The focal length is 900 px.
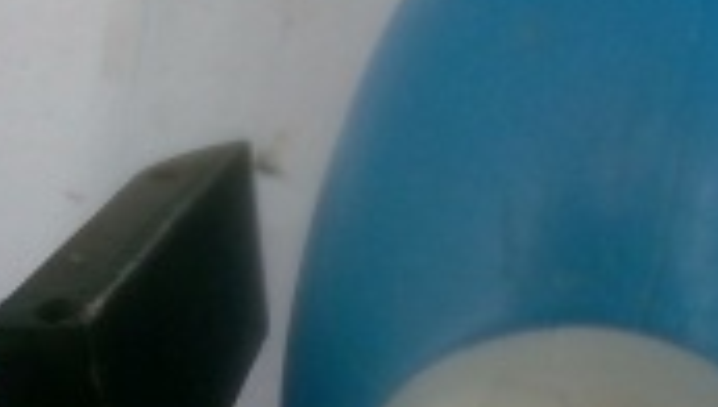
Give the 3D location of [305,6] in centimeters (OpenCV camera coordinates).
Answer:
(-1.3, -5.0, 23.1)

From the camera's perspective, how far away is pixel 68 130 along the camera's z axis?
0.26m

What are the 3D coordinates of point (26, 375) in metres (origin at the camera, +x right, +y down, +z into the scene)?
(-0.025, 0.013, 0.075)

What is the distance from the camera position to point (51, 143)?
26.1 centimetres

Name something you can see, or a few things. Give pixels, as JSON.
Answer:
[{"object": "bottle", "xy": [649, 126]}]

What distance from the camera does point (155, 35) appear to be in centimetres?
24.3

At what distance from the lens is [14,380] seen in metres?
0.07

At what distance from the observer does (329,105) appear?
0.24 meters

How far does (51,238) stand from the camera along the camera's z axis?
0.886 ft

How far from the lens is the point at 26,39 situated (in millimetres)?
253

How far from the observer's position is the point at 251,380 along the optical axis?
0.882 ft
